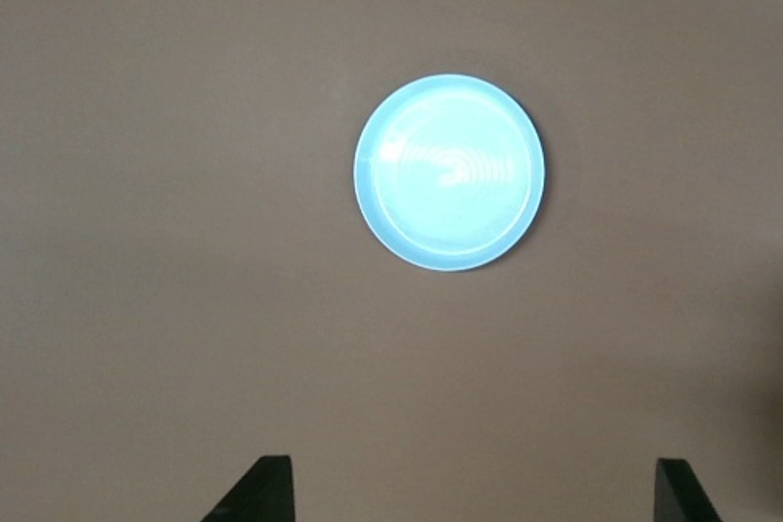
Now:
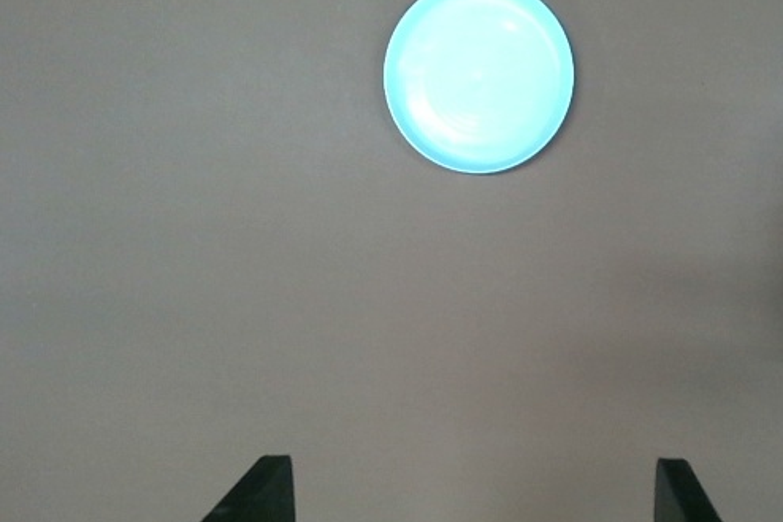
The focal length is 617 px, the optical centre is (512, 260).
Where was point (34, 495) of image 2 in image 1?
out of view
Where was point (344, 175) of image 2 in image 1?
[309, 252]
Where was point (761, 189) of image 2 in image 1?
[734, 321]
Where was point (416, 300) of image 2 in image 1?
[364, 387]
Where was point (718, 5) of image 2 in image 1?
[706, 124]
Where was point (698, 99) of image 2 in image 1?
[675, 218]
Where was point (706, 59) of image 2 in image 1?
[687, 178]
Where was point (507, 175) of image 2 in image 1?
[470, 274]
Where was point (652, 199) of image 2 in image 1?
[616, 316]
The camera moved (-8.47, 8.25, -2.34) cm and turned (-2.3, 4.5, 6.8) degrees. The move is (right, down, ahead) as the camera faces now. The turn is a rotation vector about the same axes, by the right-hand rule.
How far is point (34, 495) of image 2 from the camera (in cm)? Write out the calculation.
In image 1: out of view, so can't triangulate
Estimated depth ≈ 68.6 cm
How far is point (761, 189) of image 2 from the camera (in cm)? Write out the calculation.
In image 1: (734, 321)
Lens distortion: small
Without the rotation = (734, 321) rotated by (2.3, -4.5, -6.8) degrees = (684, 272)
Disparity in y = 272 - 189 = 83 px
Pixels from centre = 272 - 260 = 12 px
Depth = (focal length · move down - pixels from centre · move ahead) / disparity = (617 · 8.25 - 12 · (-2.34)) / 83 = (5090.25 - (-28.08)) / 83 = 5118.33 / 83 = 61.7 cm
